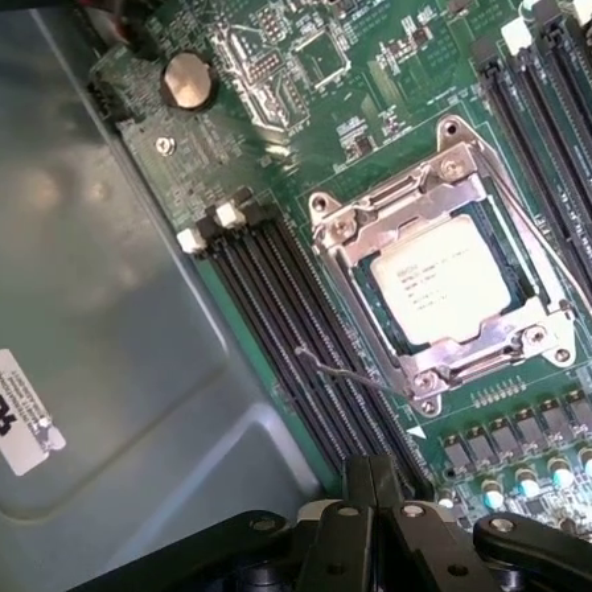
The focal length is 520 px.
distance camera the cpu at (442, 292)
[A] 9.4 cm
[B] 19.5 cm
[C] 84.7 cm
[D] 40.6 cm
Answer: B
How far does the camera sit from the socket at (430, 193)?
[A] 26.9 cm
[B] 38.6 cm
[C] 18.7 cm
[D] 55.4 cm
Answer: C
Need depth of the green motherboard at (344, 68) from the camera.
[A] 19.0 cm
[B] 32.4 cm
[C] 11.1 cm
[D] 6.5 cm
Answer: A
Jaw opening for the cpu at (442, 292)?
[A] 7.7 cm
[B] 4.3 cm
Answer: B
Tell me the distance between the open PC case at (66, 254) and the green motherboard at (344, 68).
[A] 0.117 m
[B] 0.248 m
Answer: A
